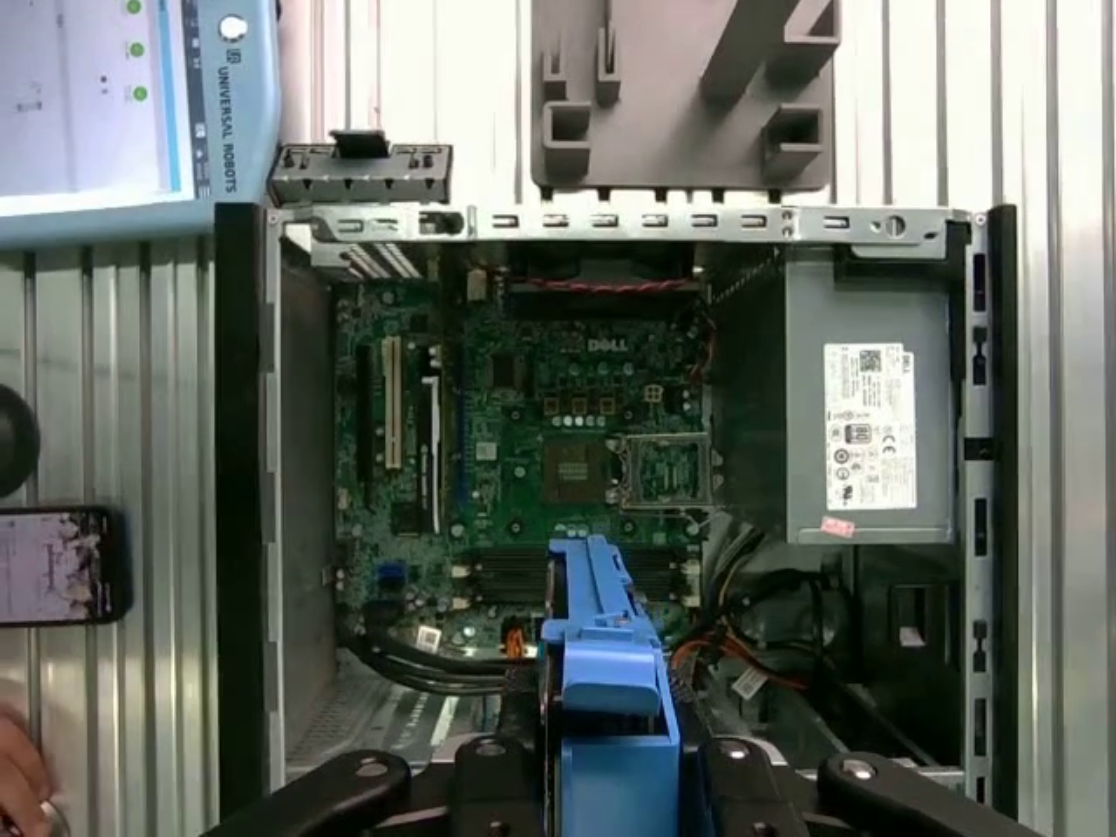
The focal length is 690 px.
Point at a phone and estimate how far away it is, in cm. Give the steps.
Pixel: (61, 567)
Endpoints: (62, 508), (66, 623)
Apparent size = √((66 − 62)² + (623 − 508)²) = 115 px
Actual size ≈ 7.8 cm
Depth = focal length × actual size ÷ apparent size = 690 × 7.8 ÷ 115 = 46.8 cm
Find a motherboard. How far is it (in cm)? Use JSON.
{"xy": [558, 454], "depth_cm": 46.0}
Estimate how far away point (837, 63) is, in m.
0.479
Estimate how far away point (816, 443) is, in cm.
32.2
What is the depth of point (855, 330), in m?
0.322
